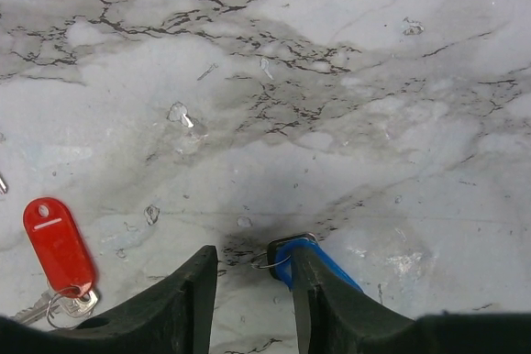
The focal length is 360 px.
Camera's-eye view: which sideways move, right or left, would carry the gripper clear of the red-tagged key located at (51, 229)?
right

Swiping the red-tagged key located at (51, 229) away from the gripper: left or right, from the camera's view?
left

